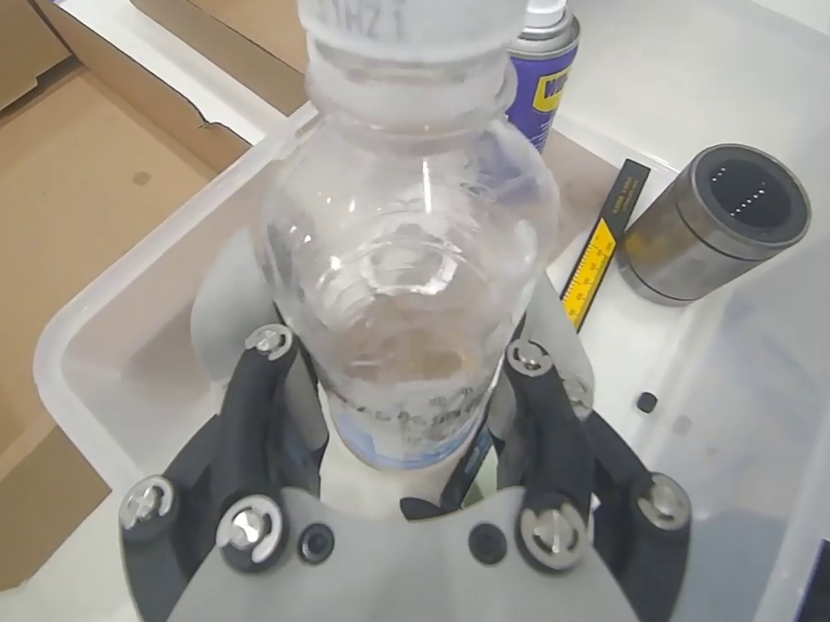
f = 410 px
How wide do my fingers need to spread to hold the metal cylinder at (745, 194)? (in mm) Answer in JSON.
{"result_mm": 50}
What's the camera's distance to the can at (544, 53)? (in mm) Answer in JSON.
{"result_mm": 166}
